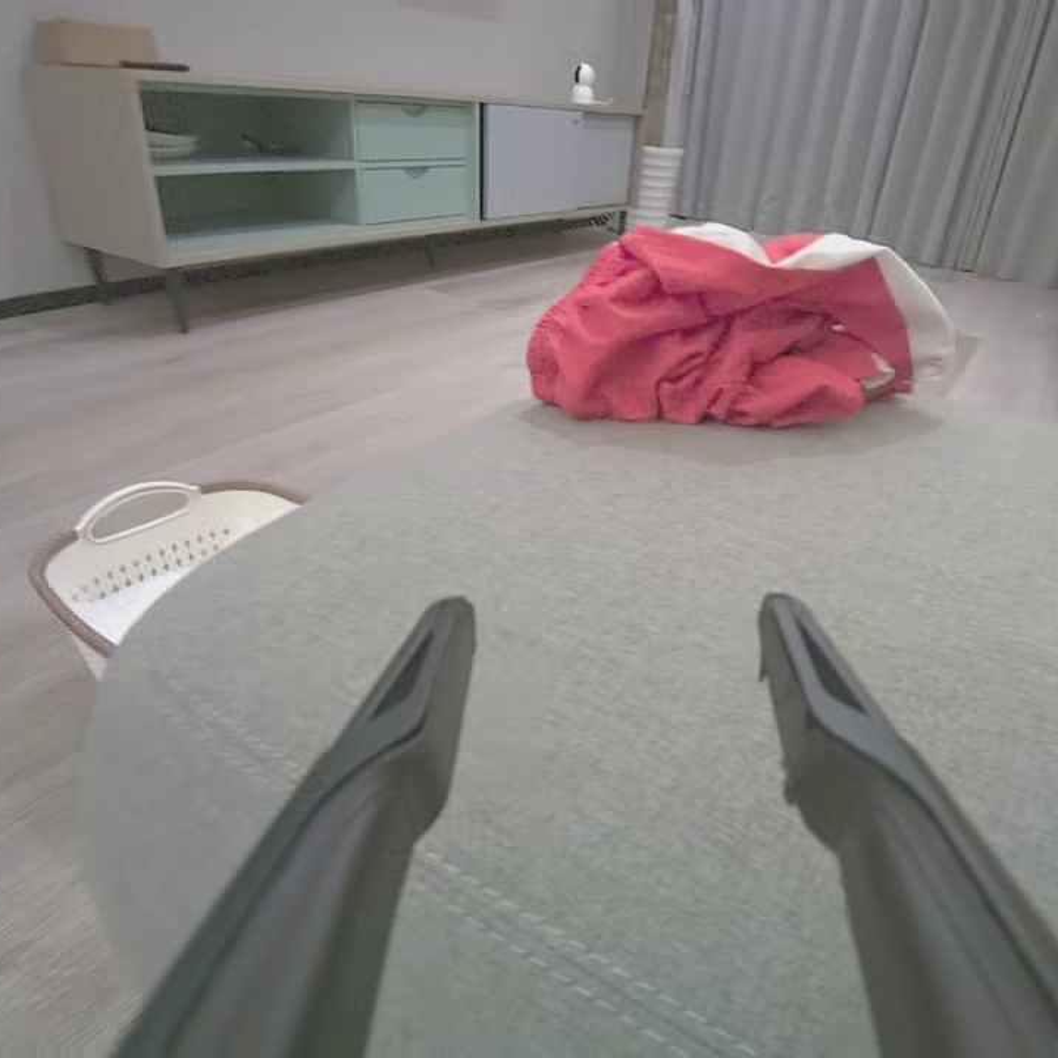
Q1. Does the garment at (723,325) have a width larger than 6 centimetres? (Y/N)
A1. Y.

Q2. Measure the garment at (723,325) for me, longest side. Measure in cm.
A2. Approximately 21.5 centimetres.

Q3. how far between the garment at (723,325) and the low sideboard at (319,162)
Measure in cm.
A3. Approximately 180.0 centimetres.

